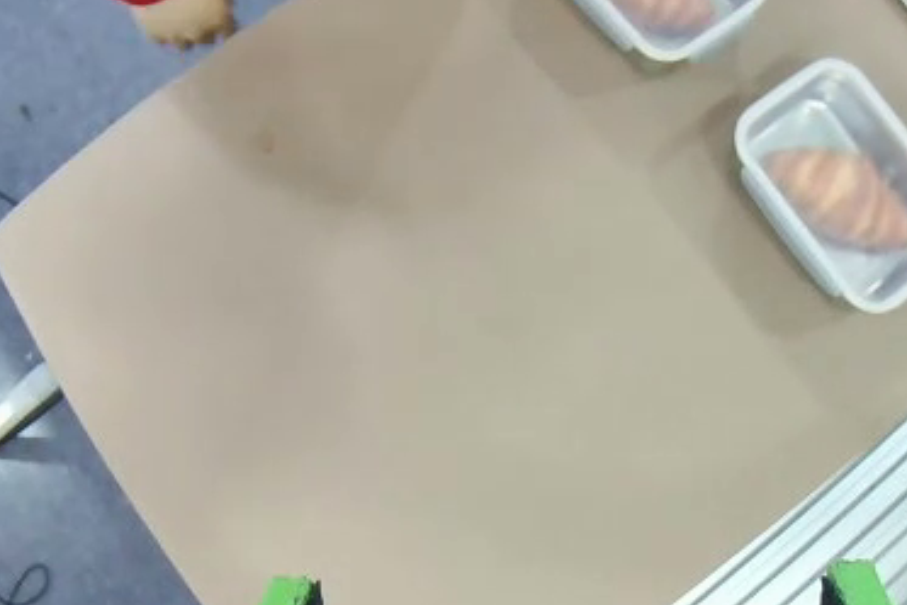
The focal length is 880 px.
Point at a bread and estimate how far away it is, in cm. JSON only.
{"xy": [842, 195], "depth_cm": 67.0}
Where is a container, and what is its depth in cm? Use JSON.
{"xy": [825, 105], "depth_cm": 71.6}
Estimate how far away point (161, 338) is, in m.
0.66
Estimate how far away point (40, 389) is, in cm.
144.6
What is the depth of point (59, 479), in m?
1.47
